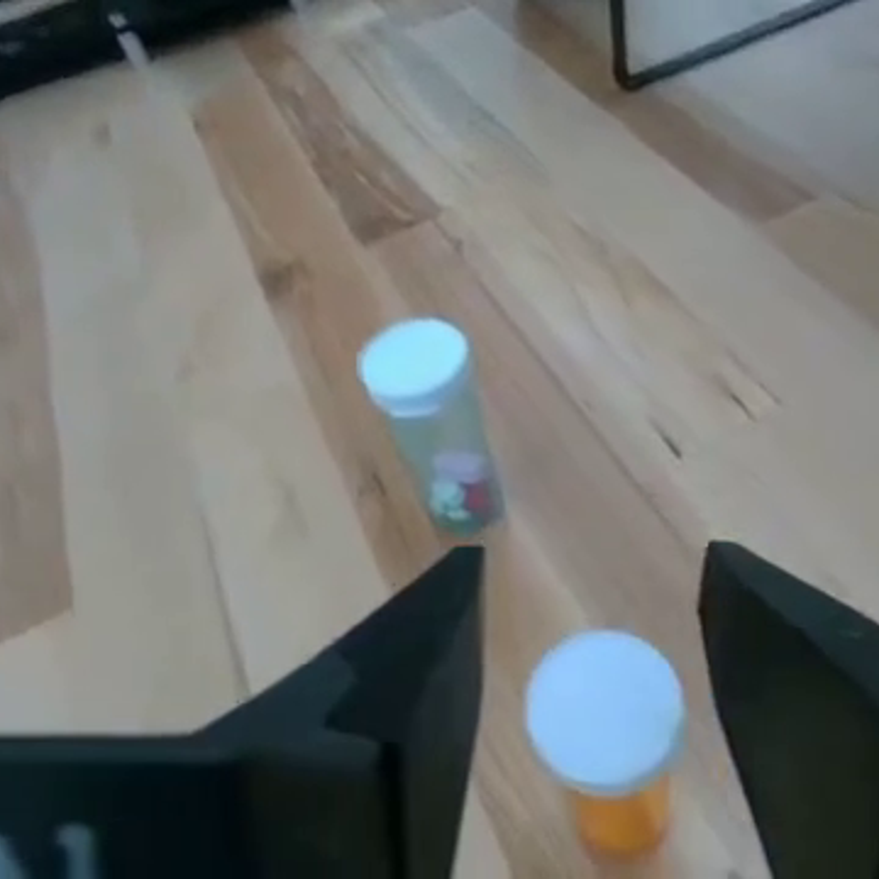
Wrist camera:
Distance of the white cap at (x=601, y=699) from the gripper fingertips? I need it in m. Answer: 0.03 meters
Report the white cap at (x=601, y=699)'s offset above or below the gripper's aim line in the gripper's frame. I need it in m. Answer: 0.03 meters down
